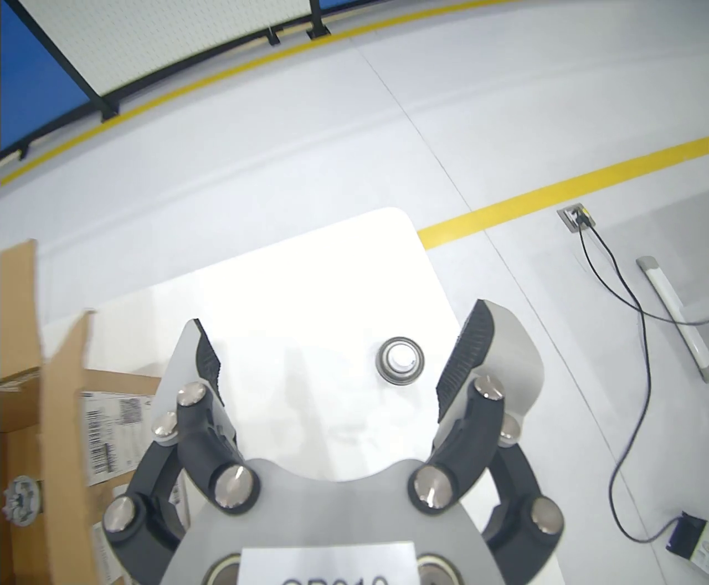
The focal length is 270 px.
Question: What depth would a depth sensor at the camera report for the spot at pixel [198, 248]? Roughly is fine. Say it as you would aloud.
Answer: One hundred sixteen centimetres.

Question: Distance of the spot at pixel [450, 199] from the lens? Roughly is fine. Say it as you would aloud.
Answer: One hundred thirteen centimetres.

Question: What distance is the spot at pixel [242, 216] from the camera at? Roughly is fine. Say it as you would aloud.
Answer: One hundred twenty-one centimetres.

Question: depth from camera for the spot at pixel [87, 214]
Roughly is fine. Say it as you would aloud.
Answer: One hundred thirty centimetres.

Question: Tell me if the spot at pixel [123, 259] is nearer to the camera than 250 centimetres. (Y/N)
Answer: Y.

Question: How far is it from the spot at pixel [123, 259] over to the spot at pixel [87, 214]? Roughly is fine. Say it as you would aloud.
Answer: Forty-four centimetres.

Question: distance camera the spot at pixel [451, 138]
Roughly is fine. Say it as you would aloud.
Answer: One hundred twenty-seven centimetres.

